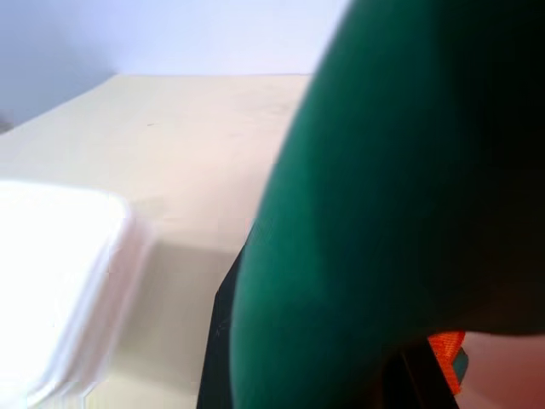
Depth to the teal fabric located at (382, 212), please.
Estimated at 80 millimeters.
Depth to the point at (539, 284), please.
Estimated at 86 millimeters.
Depth to the point at (459, 95), please.
Estimated at 85 millimeters.
Depth to the point at (341, 277), please.
Estimated at 76 millimeters.
